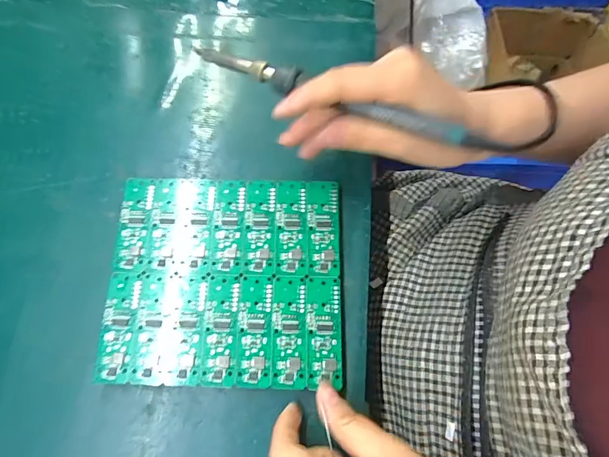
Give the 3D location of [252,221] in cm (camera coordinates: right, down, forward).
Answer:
(-3.6, -0.5, 28.2)

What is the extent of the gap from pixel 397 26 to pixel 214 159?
26.25 inches

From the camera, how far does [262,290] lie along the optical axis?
267 mm

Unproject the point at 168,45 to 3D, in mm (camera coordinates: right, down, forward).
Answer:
(-116, -156, 344)

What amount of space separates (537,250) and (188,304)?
0.666 feet

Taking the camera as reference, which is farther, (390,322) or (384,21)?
(384,21)

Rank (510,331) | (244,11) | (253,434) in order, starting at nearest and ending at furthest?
(510,331), (253,434), (244,11)

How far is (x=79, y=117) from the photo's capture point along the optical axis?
311 mm

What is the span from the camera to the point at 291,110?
241mm

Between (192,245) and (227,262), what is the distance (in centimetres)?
2.7

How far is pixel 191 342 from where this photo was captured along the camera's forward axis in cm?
25.3

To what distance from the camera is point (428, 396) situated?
288mm

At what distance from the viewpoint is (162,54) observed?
34.0 cm

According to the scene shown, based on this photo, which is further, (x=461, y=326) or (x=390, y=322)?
(x=390, y=322)

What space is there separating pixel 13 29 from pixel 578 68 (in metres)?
1.21

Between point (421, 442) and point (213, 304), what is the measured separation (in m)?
0.17

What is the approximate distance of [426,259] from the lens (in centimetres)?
34.6

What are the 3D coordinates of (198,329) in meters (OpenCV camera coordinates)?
(-0.067, 0.064, 0.256)

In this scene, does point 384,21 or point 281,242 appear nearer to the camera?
point 281,242

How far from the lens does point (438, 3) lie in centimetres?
85.1

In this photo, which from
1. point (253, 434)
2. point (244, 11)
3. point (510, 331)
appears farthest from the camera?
point (244, 11)

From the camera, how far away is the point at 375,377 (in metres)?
0.32

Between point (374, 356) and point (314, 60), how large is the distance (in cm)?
24.9
